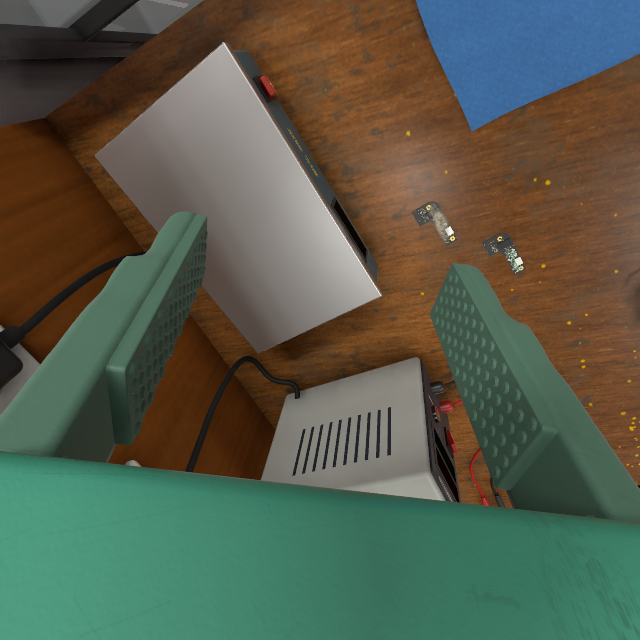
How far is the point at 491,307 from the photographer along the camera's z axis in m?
0.119

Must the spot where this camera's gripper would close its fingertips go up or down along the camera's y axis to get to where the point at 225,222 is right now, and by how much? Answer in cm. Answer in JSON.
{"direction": "up", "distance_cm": 5.5}

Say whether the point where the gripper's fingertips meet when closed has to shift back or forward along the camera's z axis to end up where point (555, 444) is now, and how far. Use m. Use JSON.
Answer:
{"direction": "back", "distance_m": 0.060}

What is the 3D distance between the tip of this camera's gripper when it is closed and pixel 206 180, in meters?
0.201

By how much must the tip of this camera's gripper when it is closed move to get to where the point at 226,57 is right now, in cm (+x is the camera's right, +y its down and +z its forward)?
(-6.1, -14.4, 11.8)

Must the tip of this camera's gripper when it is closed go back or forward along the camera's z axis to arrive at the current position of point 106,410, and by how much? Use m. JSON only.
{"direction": "back", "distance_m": 0.068}

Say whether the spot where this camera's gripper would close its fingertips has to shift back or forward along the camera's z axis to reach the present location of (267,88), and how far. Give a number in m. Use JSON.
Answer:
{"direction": "forward", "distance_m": 0.145}

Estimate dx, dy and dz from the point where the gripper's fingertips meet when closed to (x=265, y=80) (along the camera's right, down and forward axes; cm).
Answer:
(-4.0, -14.4, 14.3)

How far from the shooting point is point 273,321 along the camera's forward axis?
1.202ft

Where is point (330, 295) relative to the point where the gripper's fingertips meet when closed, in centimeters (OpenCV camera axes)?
(0.6, 0.0, 19.9)

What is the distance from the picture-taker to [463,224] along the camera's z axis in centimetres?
35.8

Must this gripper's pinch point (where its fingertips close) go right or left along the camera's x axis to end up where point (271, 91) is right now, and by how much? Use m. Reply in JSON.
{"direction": "left", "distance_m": 0.036}

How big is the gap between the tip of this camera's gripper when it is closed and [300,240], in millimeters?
183

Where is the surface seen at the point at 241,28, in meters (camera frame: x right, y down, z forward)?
(-0.057, -0.211, 0.305)

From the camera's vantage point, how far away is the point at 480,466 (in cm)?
51.2

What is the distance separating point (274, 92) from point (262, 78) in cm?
1.1

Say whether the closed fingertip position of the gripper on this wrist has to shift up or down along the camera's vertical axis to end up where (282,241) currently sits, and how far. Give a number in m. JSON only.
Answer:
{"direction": "up", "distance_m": 0.041}

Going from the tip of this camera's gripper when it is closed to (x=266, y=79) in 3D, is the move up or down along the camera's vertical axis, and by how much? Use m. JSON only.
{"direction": "up", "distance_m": 0.145}
